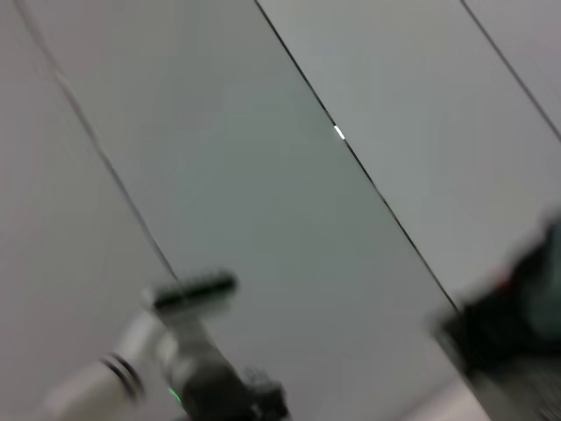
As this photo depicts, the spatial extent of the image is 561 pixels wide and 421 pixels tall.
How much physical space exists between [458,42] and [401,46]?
0.304ft

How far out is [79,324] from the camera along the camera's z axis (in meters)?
0.850

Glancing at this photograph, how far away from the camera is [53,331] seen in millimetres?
839

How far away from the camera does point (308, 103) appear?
1.022m

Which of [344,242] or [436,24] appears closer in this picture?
[436,24]

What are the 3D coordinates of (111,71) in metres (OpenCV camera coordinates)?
(-0.305, -0.246, 0.936)

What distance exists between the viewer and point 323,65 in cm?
98.0

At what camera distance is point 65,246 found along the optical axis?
86.3cm

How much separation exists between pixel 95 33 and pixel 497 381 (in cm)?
84.1

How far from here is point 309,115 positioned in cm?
101.8

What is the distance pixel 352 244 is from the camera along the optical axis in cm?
98.3

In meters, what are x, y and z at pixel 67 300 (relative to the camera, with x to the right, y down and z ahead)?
(-0.347, 0.141, 0.851)

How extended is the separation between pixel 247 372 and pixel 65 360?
0.287 metres

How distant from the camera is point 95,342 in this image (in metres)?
0.850

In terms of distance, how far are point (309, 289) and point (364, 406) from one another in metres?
0.219

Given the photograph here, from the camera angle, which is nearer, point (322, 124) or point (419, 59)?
point (419, 59)

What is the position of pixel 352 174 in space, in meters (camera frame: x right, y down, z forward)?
(0.127, -0.070, 1.014)

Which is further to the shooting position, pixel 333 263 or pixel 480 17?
pixel 333 263

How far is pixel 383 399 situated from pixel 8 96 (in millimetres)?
813

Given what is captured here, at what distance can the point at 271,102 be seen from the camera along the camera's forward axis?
1003mm

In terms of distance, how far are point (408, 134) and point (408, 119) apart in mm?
27
